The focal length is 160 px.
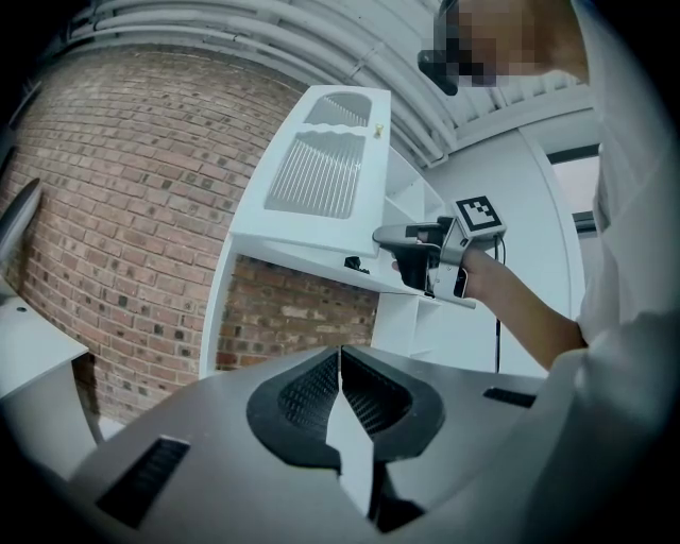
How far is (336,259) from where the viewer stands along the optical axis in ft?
1.410

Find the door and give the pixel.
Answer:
(320, 170)

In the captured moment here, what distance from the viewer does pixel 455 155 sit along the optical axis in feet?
3.891

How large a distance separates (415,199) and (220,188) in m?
0.920

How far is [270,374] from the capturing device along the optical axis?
6.4 cm

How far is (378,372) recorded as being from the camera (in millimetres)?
67

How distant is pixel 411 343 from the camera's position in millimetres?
617

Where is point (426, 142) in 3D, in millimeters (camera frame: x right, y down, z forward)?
(719, -1032, 1010)

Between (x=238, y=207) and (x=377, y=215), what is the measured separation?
0.282 meters

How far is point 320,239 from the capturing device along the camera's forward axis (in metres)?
0.272

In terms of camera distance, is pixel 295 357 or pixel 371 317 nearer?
pixel 295 357

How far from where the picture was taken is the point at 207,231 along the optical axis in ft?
1.624

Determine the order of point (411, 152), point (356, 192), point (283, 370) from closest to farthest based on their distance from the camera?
point (283, 370), point (356, 192), point (411, 152)

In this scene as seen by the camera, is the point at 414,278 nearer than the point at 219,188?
Yes

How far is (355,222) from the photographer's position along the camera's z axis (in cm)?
27.5

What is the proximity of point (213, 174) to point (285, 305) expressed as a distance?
62.7cm

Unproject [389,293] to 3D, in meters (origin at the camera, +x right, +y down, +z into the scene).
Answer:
(0.255, 0.123, 0.778)

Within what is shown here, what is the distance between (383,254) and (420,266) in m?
0.621
